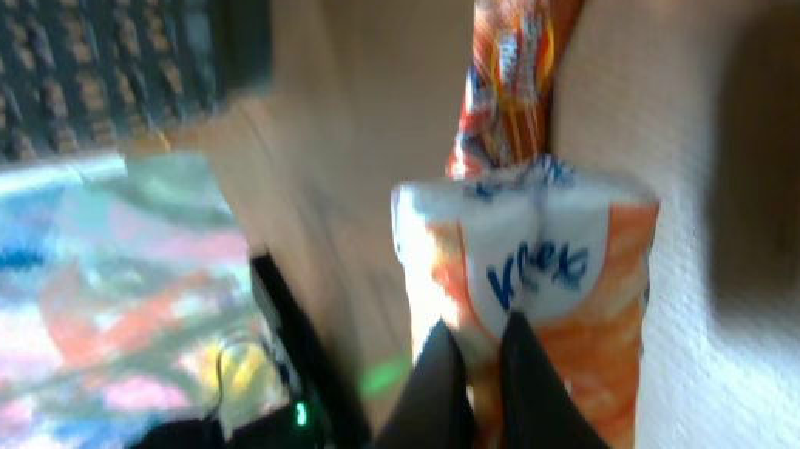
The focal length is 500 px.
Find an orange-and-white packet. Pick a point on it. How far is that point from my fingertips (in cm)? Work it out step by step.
Where the fingertips would meet: at (468, 353), depth ≈ 9.5 cm
Orange-and-white packet: at (527, 238), depth ≈ 9.0 cm
Forward = object depth - fingertip depth = 9.0 - 9.5 = -0.5 cm
Right of the fingertips ≈ 1.1 cm
Down from the fingertips ≈ -2.2 cm
Straight-line distance = sqrt(forward^2 + right^2 + down^2) = sqrt((-0.5)^2 + 1.1^2 + (-2.2)^2) = 2.5 cm
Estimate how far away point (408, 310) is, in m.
0.297
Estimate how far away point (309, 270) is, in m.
0.447
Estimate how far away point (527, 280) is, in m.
0.092
